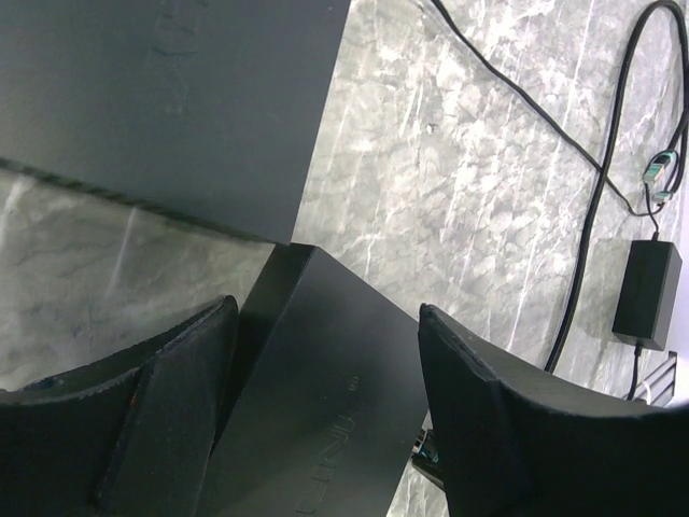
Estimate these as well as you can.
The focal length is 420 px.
Question for the scene: gripper goes 0.09 m ahead in its facing direction — is the power adapter at (654, 264) still beyond it? Return a boolean.
true

Does the power adapter at (654, 264) lie left or right of the jaws?
right

Fingertips to the plain black slab at (317, 442), what's the distance (meters)?
roughly 0.048 m

